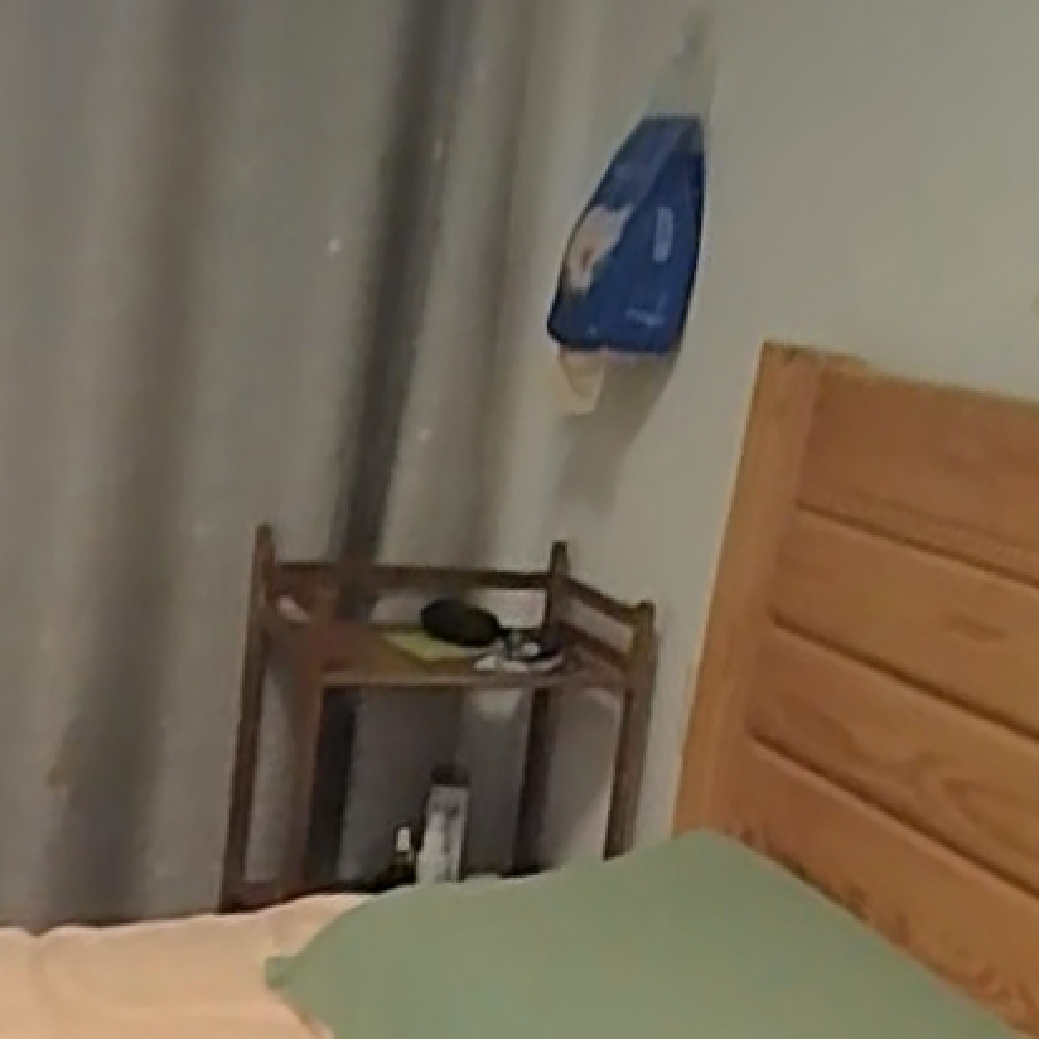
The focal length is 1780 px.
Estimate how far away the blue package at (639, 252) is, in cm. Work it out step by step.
Opposite edges: (669, 115), (612, 352)
True span ≈ 24.4 cm
Span in pixels = √((669 - 612)² + (352 - 115)²) = 244 px
Depth = focal length × true span / span in pixels = 1780 × 24.4 / 244 = 178.0 cm
